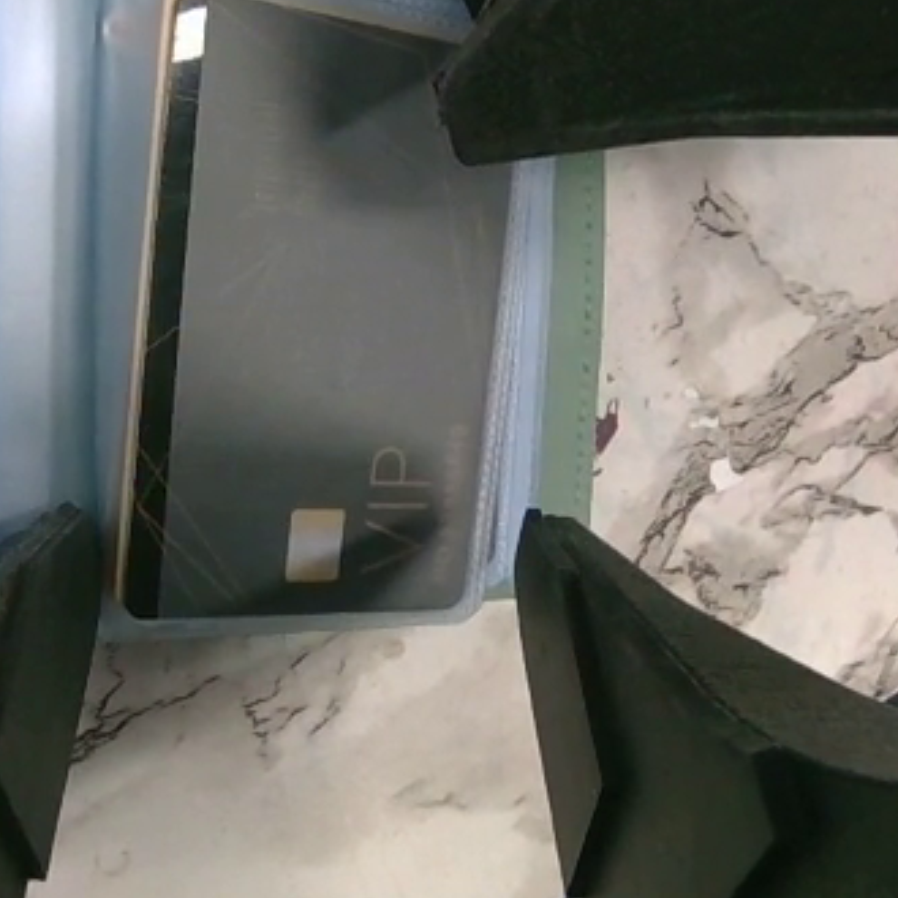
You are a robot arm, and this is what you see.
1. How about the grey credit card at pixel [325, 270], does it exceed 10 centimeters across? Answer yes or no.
no
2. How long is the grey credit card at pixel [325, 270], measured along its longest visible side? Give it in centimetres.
8.6 centimeters.
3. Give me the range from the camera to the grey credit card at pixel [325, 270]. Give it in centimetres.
14.9 centimeters or so.
